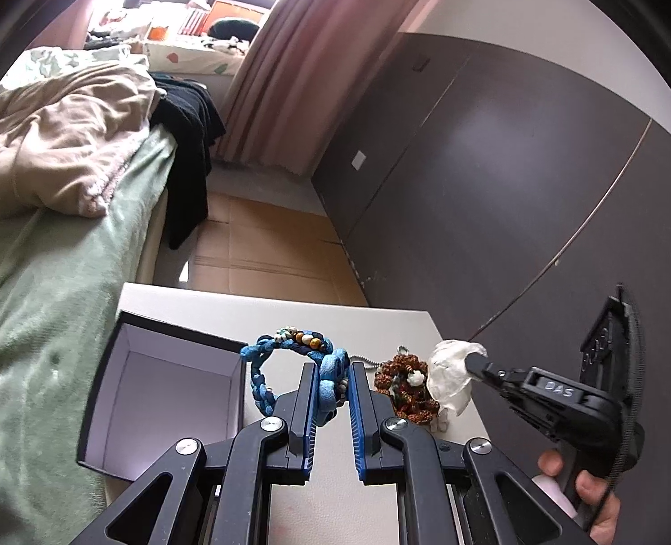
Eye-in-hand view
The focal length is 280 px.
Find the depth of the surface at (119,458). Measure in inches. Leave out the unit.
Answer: 4.7
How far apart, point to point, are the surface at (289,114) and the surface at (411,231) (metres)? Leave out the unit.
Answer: 0.988
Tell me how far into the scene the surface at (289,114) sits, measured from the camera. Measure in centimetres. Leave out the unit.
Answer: 136.4
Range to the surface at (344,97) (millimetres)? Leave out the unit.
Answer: 1337
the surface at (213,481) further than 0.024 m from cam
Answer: Yes.
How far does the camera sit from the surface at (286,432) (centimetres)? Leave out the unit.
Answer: 7.3
